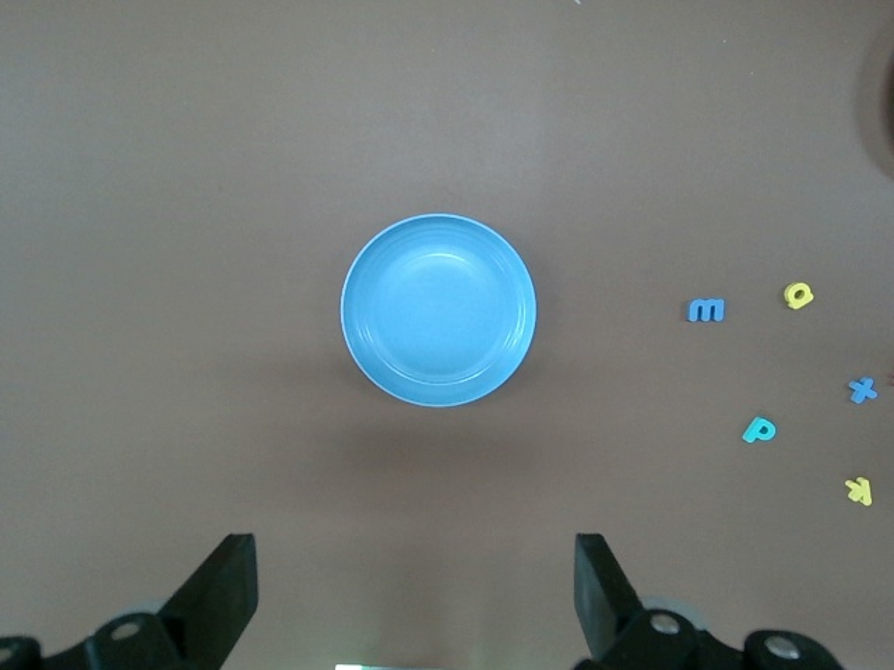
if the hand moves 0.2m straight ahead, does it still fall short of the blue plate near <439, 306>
Yes
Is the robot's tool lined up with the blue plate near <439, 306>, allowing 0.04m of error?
No
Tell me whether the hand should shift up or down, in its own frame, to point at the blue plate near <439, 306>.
Up
